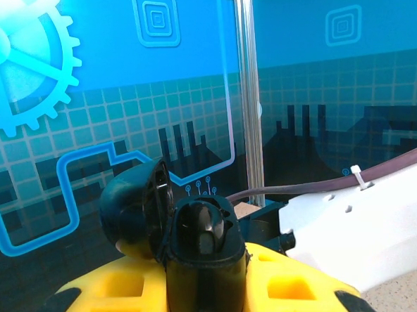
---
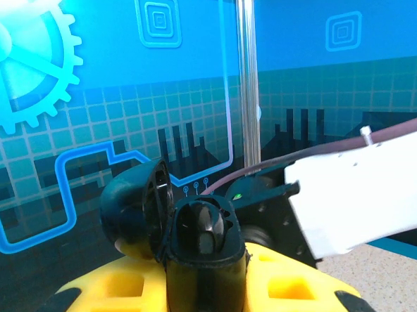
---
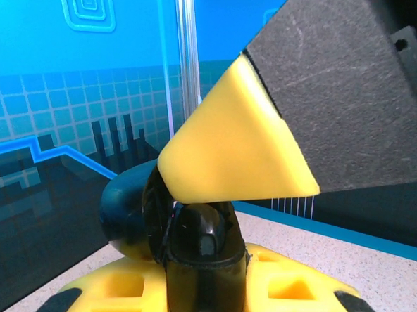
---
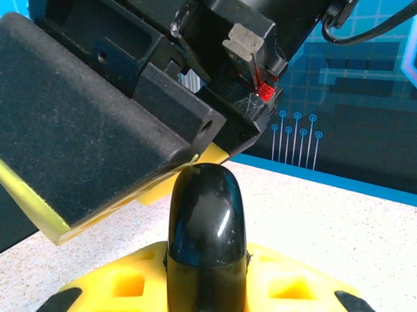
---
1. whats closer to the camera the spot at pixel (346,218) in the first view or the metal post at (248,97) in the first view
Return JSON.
{"answer": "spot at pixel (346,218) in the first view"}
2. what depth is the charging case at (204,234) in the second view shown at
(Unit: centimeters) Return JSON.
{"answer_cm": 6.8}
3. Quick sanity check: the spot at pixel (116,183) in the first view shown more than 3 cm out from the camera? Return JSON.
{"answer": true}
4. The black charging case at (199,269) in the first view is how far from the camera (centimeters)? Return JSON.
{"answer_cm": 6.4}
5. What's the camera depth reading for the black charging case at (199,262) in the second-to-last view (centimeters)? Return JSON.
{"answer_cm": 6.1}
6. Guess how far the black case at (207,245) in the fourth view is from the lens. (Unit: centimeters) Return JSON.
{"answer_cm": 6.5}
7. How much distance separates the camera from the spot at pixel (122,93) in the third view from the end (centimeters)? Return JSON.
{"answer_cm": 57.0}
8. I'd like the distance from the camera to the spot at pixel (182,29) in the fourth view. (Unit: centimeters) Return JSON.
{"answer_cm": 6.9}
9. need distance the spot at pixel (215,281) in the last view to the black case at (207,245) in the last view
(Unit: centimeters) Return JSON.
{"answer_cm": 0.9}
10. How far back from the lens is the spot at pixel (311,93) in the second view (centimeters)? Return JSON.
{"answer_cm": 70.7}
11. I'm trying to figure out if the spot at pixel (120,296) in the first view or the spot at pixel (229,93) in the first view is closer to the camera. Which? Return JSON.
{"answer": "spot at pixel (120,296) in the first view"}
